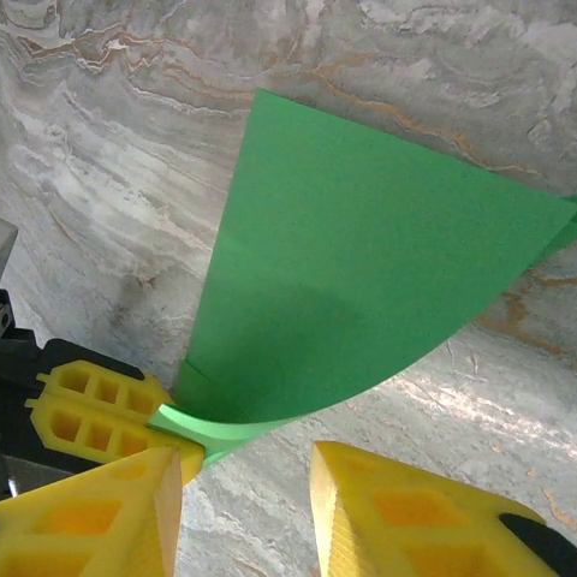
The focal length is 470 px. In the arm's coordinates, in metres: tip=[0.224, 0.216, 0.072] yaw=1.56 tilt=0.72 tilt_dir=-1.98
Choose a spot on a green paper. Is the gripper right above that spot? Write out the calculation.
Green paper: at (363, 243)
Going straight down, the gripper lands at: (368, 379)
Gap right in the image ≈ -0.002 m
Gap up in the image ≈ 0.040 m
Image right, in the arm's axes = (cos(yaw), sin(yaw)) = (cos(1.56), sin(1.56)) = (0.011, 1.000)
Image up, in the arm's axes = (-sin(yaw), cos(yaw)) = (-1.000, 0.011)
Move = gap right × image right + gap up × image up = -0.002 × (0.011, 1.000) + 0.040 × (-1.000, 0.011) = (-0.040, -0.002) m
New position = tip + move = (0.224, 0.216) + (-0.040, -0.002) = (0.184, 0.214) m
Length of the move = √((-0.040)² + (-0.002)²) = 0.040 m
Lined up (within 0.02 m)? 0.040 ≥ 0.02, so no
